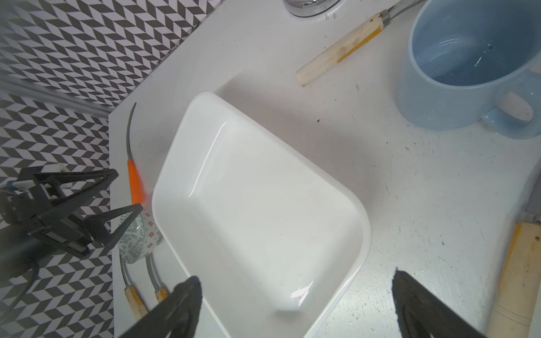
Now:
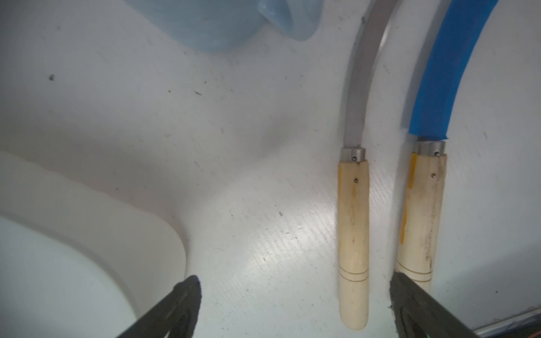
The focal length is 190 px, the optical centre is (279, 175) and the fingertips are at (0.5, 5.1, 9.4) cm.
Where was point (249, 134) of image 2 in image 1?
[437, 181]
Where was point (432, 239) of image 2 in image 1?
out of view
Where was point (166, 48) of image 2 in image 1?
[395, 120]
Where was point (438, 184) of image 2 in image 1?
out of view
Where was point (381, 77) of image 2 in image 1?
out of view
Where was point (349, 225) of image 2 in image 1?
[521, 271]
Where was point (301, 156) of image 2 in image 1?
[478, 207]
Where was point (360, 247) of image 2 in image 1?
[529, 293]
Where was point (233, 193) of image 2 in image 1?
[407, 215]
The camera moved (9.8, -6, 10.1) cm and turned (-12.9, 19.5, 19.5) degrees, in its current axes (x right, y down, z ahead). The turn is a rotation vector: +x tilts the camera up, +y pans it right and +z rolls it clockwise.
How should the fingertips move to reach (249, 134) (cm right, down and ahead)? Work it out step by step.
In image 1: (437, 181)
Lens distortion: small
Without the rotation = (437, 181) rotated by (12.9, -19.5, -19.5) degrees = (342, 105)
Parallax in x = 342 - 249 = 93 px
Pixels from centre = 342 - 279 = 63 px
Depth = (focal length * move right - pixels from centre * move ahead) / parallax = (190 * 9.8 - 63 * 10.1) / 93 = (1862 - 636.3) / 93 = 1225.7 / 93 = 13.2 cm
Right of the camera ≈ -2.1 cm
Down from the camera ≈ -2.6 cm
Offset = (right, down, depth) - fingertips = (-2.1, -2.6, 13.2) - (0.5, 5.1, 9.4) = (-2.6, -7.7, 3.8) cm
Between the fingers? no
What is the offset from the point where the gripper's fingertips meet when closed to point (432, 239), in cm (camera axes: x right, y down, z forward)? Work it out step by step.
In image 1: out of view, so can't triangulate
Estimated depth ≈ 12.6 cm
Right of the camera ≈ 10.1 cm
Down from the camera ≈ 4.0 cm
Offset = (right, down, depth) - fingertips = (10.1, 4.0, 12.6) - (0.5, 5.1, 9.4) = (9.6, -1.1, 3.2) cm
Between the fingers? no
